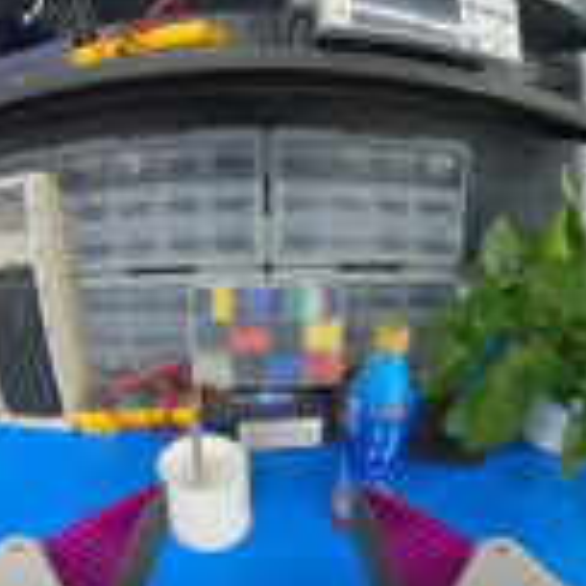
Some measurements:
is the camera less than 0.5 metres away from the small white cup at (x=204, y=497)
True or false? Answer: True
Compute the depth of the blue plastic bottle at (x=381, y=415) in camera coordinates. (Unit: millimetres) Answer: 330 millimetres
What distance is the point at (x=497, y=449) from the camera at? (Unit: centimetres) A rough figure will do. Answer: 50 centimetres
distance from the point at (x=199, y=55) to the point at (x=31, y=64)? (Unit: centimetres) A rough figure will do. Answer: 26 centimetres
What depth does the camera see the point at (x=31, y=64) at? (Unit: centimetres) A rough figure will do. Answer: 39 centimetres
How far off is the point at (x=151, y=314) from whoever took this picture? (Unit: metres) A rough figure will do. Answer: 0.56 metres
